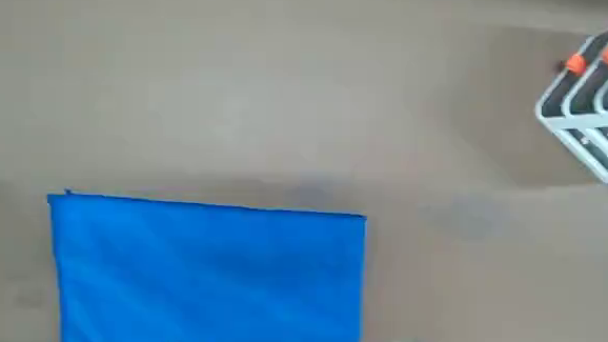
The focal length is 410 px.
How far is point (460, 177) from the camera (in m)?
0.544
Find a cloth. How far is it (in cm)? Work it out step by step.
Pixel: (257, 287)
Opposite edges: (62, 318), (357, 340)
Span in pixels = √((357 - 62)² + (340 - 318)²) = 296 px
Physical span ≈ 37.6 cm
Distance = focal length × physical span / span in pixels = 410 × 37.6 / 296 = 52.1 cm
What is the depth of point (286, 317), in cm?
53.6
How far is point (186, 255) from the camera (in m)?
0.501
